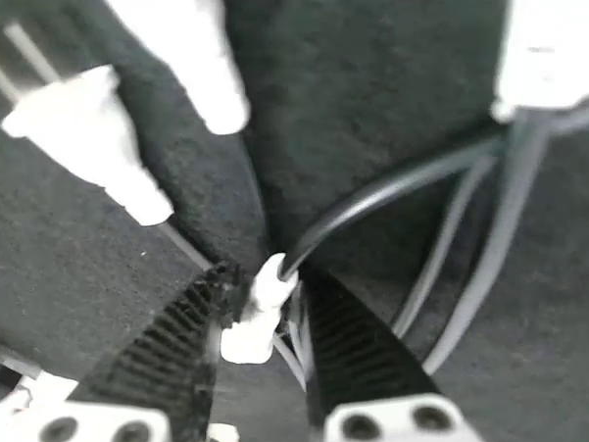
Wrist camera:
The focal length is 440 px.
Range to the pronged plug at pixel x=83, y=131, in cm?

about 10 centimeters

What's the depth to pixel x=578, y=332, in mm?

about 122 millimeters

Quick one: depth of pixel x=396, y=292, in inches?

about 5 inches

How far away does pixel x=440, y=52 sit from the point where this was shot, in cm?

about 8 centimeters

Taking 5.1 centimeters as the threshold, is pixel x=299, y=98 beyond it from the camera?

yes

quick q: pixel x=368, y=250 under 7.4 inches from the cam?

yes

